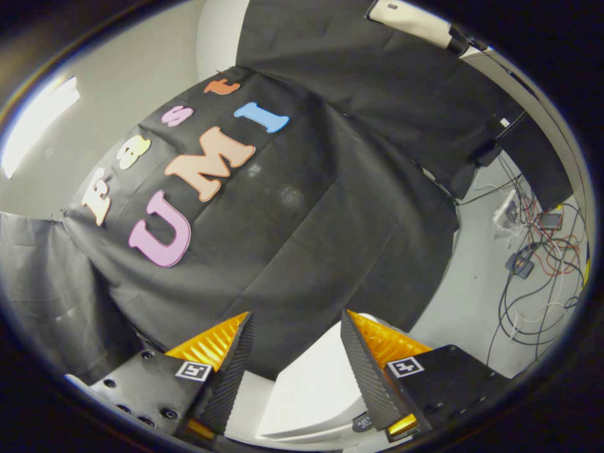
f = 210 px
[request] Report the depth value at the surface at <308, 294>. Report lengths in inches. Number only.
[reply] 27.8
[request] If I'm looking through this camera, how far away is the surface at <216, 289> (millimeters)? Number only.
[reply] 678
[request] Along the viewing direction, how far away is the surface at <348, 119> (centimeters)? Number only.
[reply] 96.4
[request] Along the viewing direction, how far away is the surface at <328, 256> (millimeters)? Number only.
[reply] 753
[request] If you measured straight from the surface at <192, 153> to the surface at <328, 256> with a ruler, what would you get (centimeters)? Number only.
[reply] 76.9
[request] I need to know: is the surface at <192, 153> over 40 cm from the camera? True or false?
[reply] true
